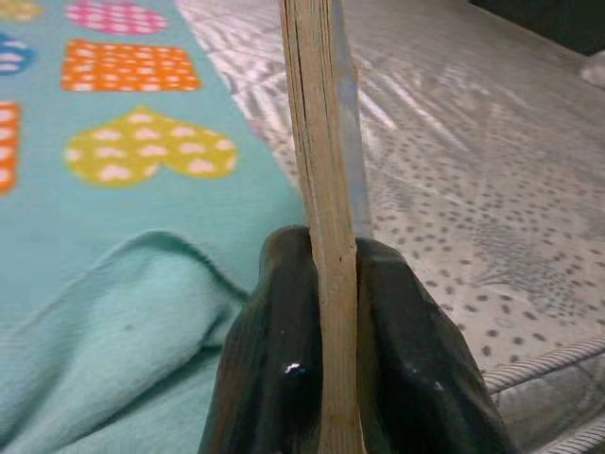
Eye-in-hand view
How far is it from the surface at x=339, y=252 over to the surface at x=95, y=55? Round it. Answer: 48 cm
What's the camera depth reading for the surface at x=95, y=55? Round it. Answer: 43 cm
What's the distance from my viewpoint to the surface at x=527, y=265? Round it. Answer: 31 cm
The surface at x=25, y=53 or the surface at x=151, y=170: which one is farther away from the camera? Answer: The surface at x=25, y=53
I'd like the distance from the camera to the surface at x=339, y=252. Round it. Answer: 8 cm
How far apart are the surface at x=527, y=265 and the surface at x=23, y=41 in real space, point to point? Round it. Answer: 55 cm
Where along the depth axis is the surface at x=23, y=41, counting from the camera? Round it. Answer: 42 cm
